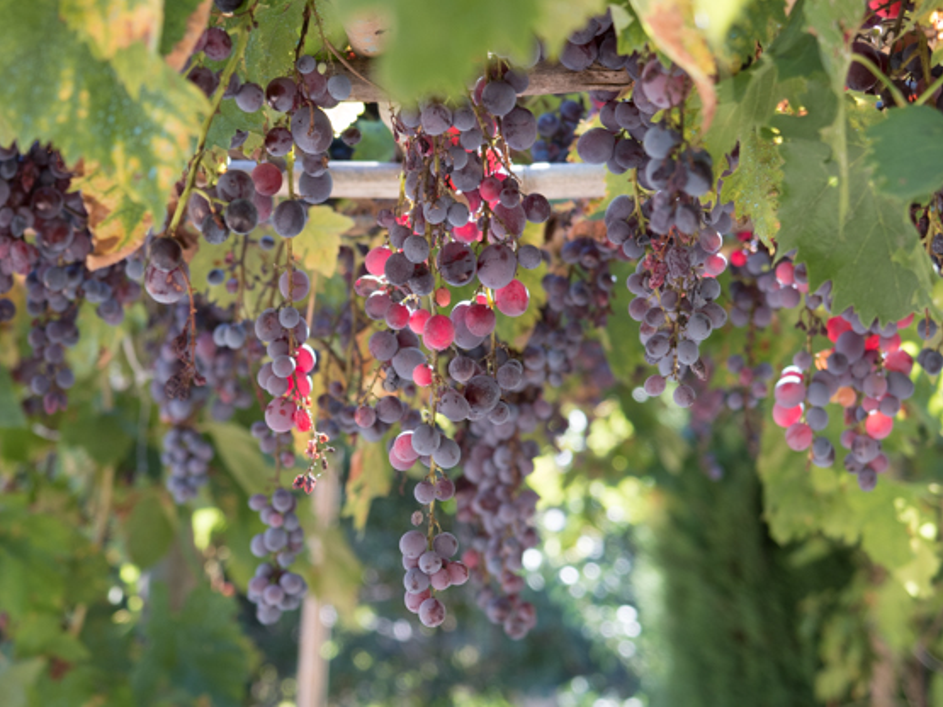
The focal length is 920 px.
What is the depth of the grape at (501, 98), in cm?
70.7
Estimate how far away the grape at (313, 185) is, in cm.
77.8
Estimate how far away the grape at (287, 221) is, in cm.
75.5
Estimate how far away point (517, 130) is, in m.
0.743
